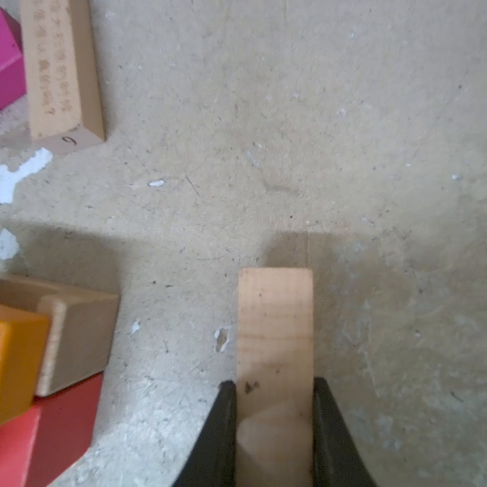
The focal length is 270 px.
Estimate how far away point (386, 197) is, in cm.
11.2
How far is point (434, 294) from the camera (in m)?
0.11
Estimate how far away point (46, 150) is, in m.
0.13
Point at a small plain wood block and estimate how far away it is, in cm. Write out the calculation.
Pixel: (274, 339)
Opposite edges: (236, 377), (312, 378)
Size in pixels = sqrt((312 - 236)^2 + (378 - 377)^2) = 76 px
Real size ≈ 2.3 cm
Depth = focal length * real size / size in pixels = 270 * 2.3 / 76 = 8.2 cm
